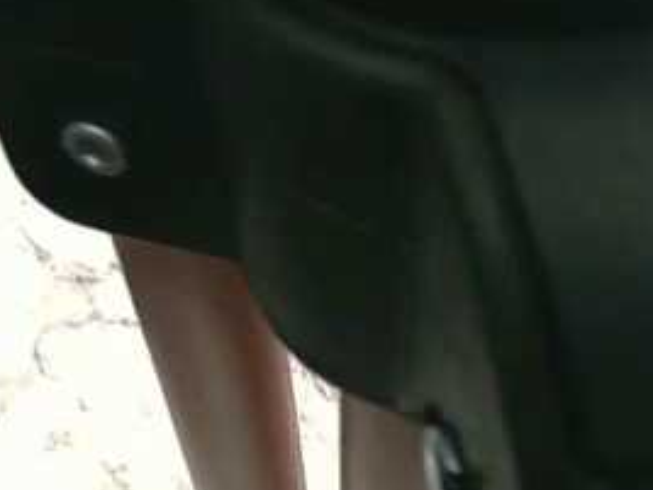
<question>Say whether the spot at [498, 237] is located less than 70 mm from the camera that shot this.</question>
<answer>yes</answer>
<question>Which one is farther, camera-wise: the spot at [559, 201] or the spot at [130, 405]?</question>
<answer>spot at [130, 405]</answer>
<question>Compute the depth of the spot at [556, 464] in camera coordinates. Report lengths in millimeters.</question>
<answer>43</answer>
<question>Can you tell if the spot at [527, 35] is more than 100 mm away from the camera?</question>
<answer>no</answer>
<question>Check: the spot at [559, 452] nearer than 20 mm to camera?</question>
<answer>no</answer>
